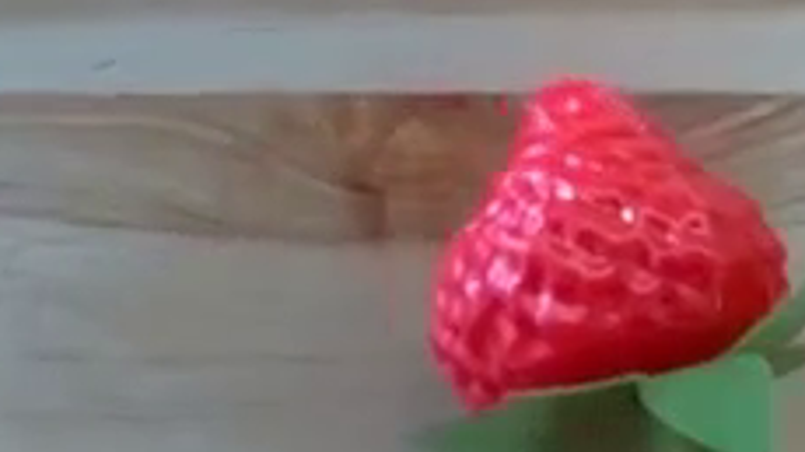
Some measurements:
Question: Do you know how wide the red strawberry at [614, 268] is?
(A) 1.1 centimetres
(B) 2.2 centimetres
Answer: B

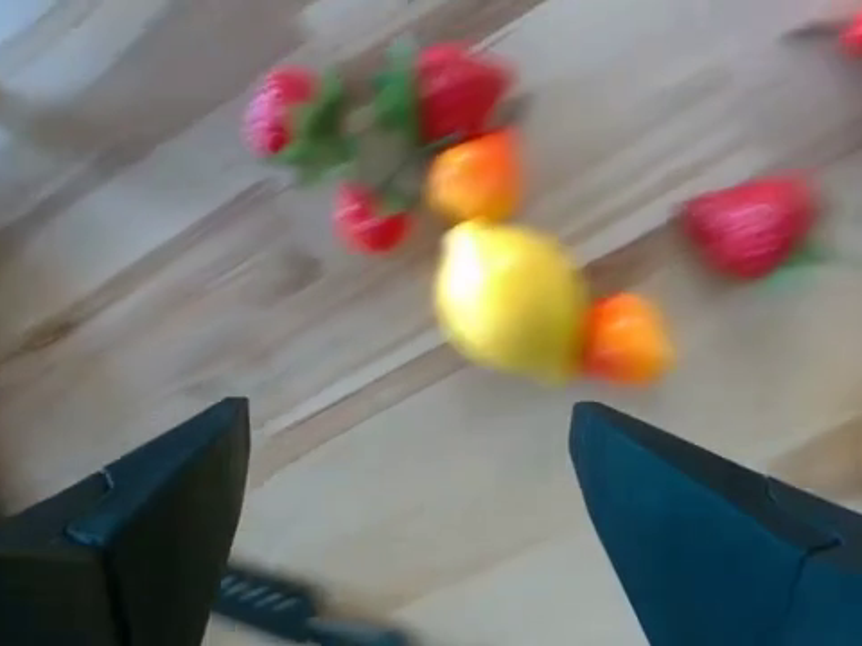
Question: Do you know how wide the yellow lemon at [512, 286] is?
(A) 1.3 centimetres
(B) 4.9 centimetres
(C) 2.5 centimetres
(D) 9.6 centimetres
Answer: B

